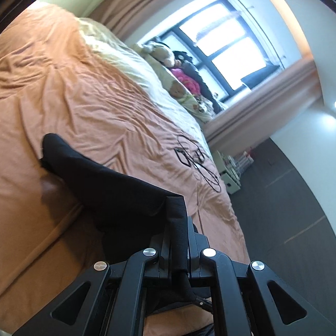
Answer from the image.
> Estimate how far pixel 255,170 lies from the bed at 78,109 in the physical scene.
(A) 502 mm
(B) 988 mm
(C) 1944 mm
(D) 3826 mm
(C) 1944 mm
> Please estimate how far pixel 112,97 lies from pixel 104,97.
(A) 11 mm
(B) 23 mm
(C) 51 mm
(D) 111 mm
(C) 51 mm
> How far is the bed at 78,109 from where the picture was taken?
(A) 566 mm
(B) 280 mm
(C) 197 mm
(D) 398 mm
(D) 398 mm
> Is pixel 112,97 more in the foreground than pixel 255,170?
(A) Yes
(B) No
(A) Yes
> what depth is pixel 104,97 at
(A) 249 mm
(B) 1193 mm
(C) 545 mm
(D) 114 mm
(C) 545 mm
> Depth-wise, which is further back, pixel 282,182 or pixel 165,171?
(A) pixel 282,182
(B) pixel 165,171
(A) pixel 282,182
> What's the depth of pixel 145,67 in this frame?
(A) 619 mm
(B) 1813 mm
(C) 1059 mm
(C) 1059 mm
